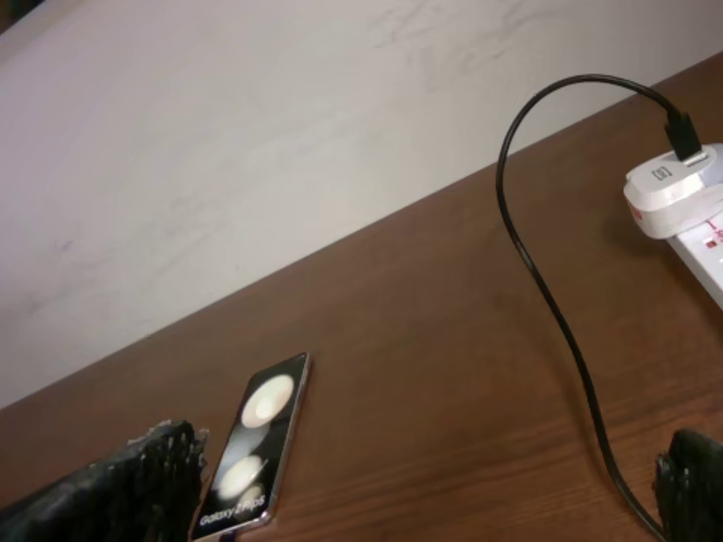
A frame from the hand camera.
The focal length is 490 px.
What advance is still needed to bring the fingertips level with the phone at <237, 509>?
0.173 m.
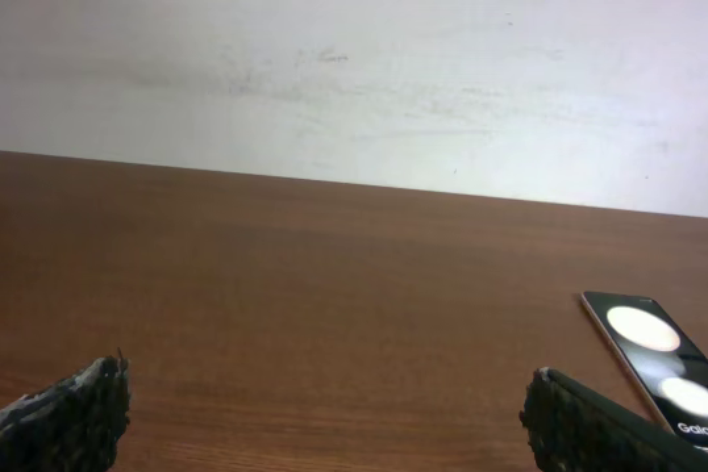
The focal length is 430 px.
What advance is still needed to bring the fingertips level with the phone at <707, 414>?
0.145 m.
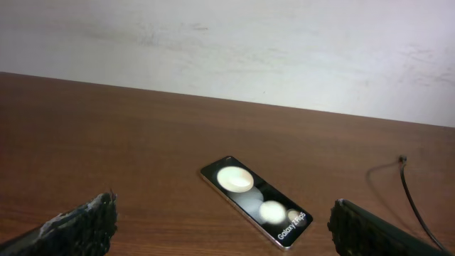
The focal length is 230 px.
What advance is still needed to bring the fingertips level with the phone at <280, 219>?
0.149 m.
